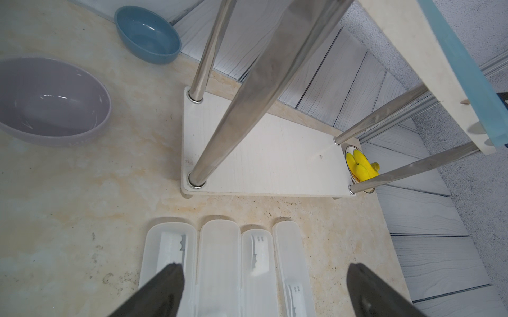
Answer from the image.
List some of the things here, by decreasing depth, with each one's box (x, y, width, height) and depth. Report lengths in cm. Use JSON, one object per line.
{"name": "yellow banana", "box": [346, 153, 11, 19], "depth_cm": 66.4}
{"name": "yellow banana", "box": [353, 150, 26, 28], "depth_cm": 65.9}
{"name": "yellow banana", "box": [353, 164, 18, 17], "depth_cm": 65.1}
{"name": "blue bowl", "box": [115, 6, 66, 58], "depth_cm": 39.7}
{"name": "translucent plastic tray", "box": [273, 221, 43, 96], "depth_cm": 38.7}

